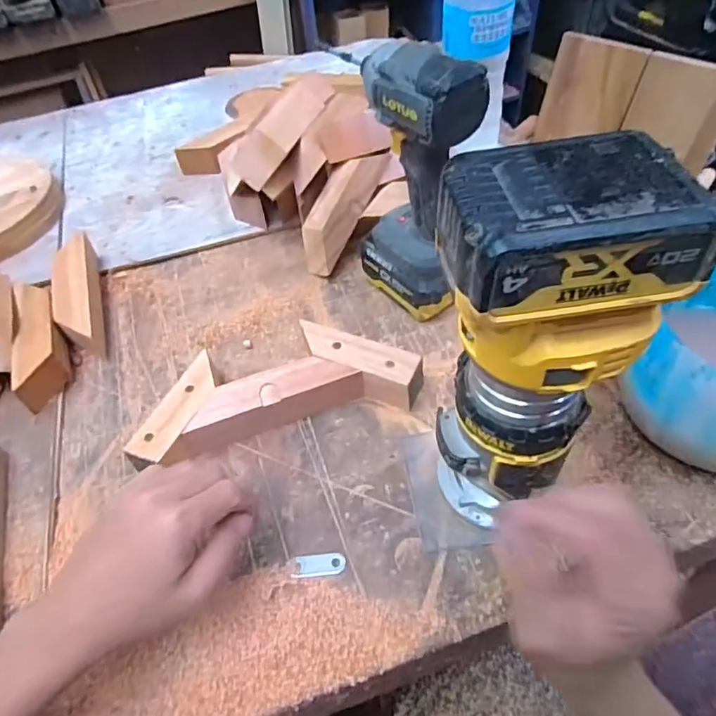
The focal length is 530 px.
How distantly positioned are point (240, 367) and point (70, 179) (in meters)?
0.48

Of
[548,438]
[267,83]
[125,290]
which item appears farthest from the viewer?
[267,83]

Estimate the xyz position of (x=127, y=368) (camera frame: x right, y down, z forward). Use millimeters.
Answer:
(-241, 11, 553)

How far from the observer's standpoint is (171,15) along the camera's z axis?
5.959 feet

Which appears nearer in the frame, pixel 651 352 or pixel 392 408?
pixel 651 352

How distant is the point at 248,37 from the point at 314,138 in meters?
1.65

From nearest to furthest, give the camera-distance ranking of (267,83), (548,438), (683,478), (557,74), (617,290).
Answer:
(617,290)
(548,438)
(683,478)
(267,83)
(557,74)

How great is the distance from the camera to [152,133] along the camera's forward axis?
2.801 feet

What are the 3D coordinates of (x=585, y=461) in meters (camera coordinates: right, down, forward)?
(0.191, 0.087, 0.444)

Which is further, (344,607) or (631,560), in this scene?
(344,607)

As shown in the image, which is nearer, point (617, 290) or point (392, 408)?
point (617, 290)

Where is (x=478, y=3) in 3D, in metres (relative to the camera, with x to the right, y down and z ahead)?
(0.134, -0.393, 0.587)

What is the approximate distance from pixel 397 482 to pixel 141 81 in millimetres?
2066

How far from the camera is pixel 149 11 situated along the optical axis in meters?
1.78

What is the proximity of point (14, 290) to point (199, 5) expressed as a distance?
67.88 inches

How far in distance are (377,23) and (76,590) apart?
1.96 meters

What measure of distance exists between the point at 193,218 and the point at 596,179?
0.57 m

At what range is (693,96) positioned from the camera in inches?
46.53

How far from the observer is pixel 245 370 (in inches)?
21.19

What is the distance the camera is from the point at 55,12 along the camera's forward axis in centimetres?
164.6

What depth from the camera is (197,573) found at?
329 mm

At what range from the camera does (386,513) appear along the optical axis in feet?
1.41

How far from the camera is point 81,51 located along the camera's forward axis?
1.81 meters
